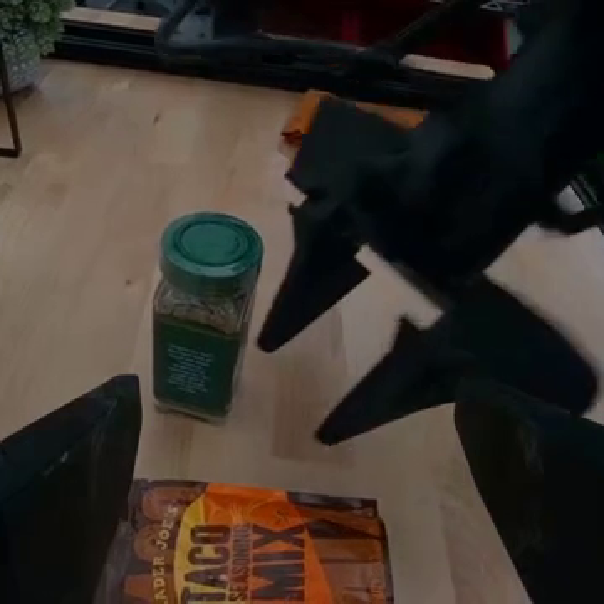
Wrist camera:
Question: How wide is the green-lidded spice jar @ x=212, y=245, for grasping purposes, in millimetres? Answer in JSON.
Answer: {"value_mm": 43}

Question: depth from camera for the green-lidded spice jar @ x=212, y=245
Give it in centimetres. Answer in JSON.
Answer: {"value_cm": 22.7}

